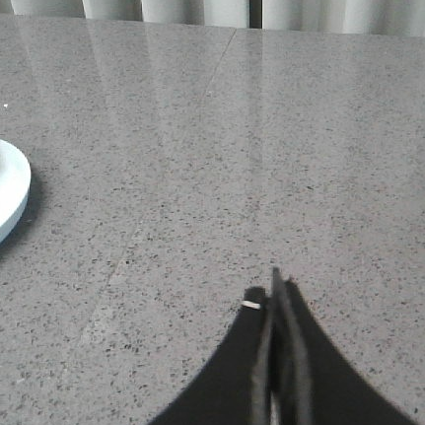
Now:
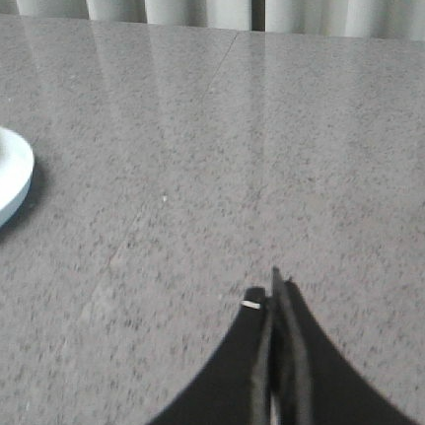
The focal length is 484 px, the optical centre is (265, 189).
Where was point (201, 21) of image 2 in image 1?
[198, 18]
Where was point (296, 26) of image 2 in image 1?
[294, 23]
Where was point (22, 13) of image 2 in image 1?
[16, 12]
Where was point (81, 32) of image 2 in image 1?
[77, 31]
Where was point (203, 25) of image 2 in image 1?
[200, 22]
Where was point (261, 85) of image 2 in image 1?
[259, 87]
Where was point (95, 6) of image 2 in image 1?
[90, 4]
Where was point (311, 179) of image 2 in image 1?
[310, 188]
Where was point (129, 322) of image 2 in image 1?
[129, 346]
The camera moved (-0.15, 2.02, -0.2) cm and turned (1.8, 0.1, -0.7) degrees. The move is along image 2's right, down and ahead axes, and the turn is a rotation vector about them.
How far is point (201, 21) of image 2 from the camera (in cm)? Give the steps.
Same point in image 1: (198, 18)
Lens distortion: small
Corrected for the turn = (198, 18) rotated by (-1.8, -0.1, 0.7) degrees = (200, 34)
Disparity in y = 34 − 21 = 13 px
Pixels from centre = 34 − 189 = -155 px
Depth = (focal length × move down − pixels from centre × move ahead) ÷ disparity = (484 × 2.02 − (-155) × (-0.2)) ÷ 13 = (977.68 − 31) ÷ 13 = 946.68 ÷ 13 = 72.8 cm
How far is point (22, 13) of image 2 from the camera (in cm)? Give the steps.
Same point in image 1: (16, 12)
Lens distortion: small
Corrected for the turn = (16, 12) rotated by (-1.8, -0.1, 0.7) degrees = (20, 26)
Disparity in y = 26 − 13 = 13 px
Pixels from centre = 26 − 189 = -163 px
Depth = (focal length × move down − pixels from centre × move ahead) ÷ disparity = (484 × 2.02 − (-163) × (-0.2)) ÷ 13 = (977.68 − 32.6) ÷ 13 = 945.08 ÷ 13 = 72.7 cm
